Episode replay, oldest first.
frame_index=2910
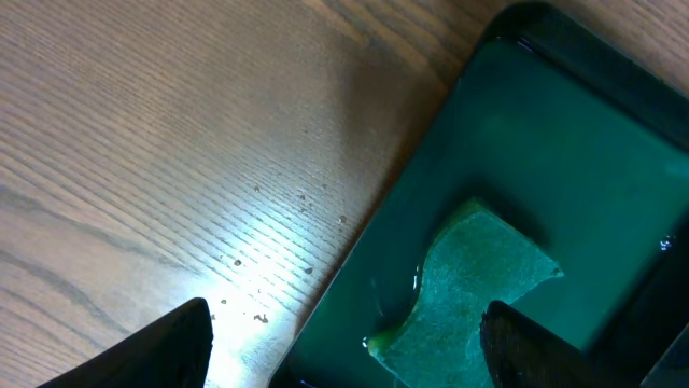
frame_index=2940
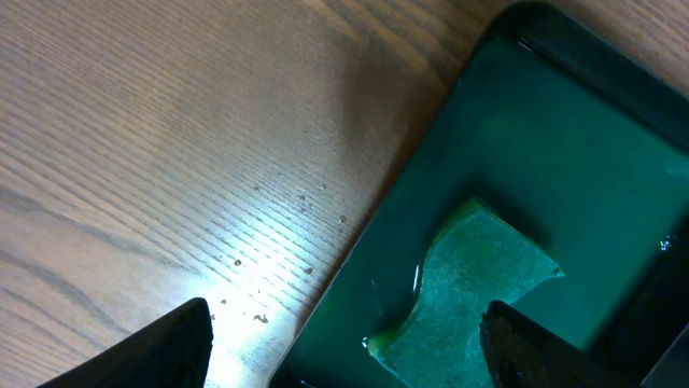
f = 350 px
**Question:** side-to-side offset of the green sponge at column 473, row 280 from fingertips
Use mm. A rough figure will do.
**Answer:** Right by 75 millimeters

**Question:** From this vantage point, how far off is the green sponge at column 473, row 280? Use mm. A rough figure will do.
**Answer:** Around 204 millimeters

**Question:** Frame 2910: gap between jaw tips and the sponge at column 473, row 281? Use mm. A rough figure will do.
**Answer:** Around 133 millimeters

